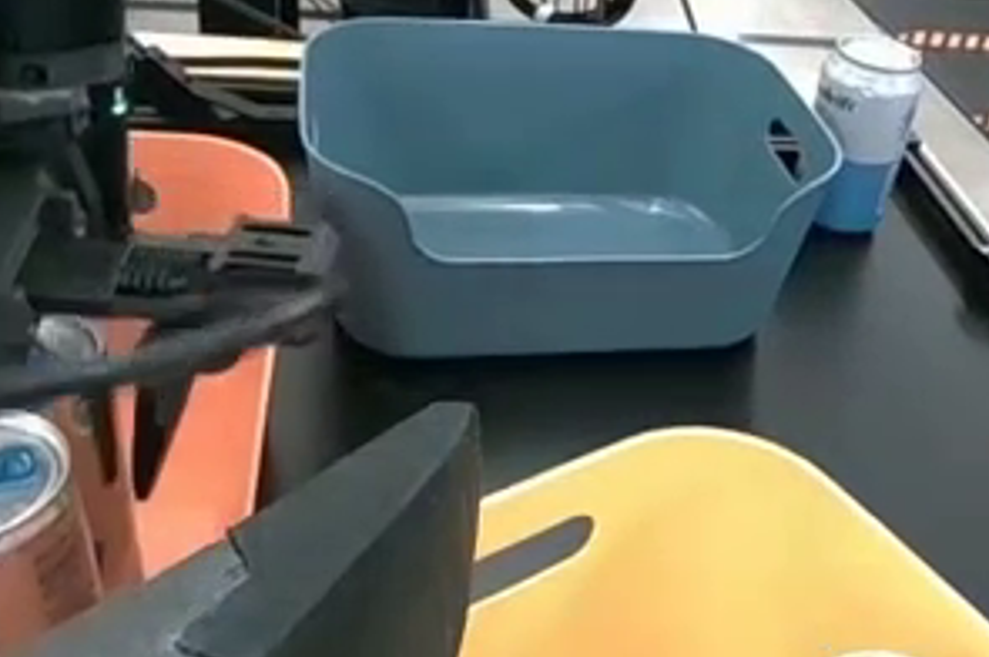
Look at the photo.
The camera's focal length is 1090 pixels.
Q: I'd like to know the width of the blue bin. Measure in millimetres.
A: 254 mm
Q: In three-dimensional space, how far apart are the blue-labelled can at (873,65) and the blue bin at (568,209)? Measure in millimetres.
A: 215 mm
